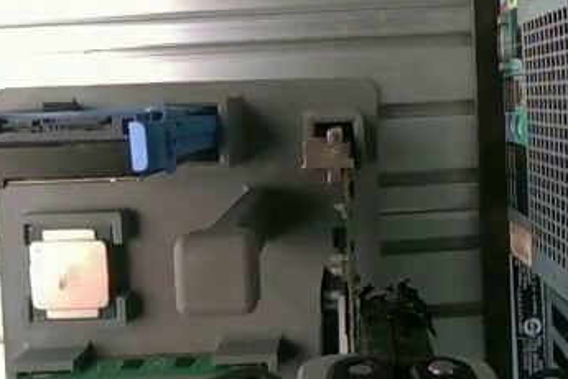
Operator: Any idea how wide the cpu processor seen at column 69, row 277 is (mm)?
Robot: 42
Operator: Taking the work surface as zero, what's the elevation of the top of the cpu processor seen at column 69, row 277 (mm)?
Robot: 24
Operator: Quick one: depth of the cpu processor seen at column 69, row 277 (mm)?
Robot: 353
